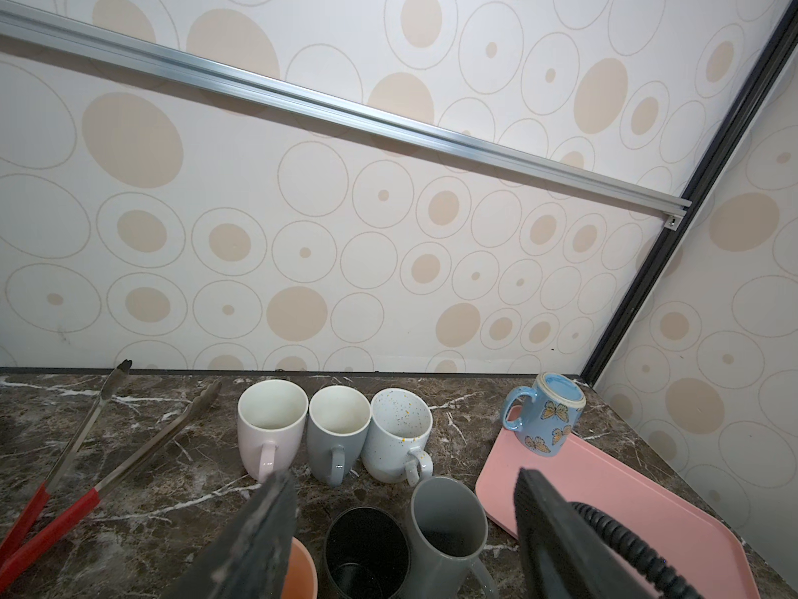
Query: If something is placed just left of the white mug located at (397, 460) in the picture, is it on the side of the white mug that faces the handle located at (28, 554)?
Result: Yes
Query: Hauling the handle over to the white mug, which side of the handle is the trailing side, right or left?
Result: Left
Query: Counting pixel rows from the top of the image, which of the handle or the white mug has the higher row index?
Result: The handle
